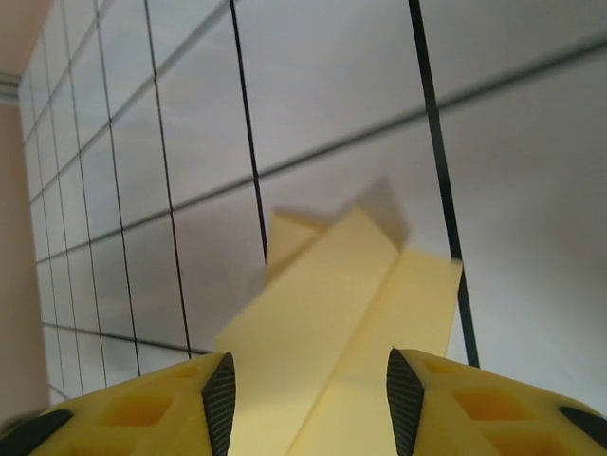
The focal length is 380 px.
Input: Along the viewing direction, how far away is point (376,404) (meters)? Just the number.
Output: 0.154
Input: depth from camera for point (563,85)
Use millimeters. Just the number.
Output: 102
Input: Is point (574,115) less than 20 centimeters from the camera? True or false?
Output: true
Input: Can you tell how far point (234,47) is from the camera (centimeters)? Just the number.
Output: 20.4
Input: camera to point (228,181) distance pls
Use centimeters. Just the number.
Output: 21.7
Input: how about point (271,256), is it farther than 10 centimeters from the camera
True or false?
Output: true
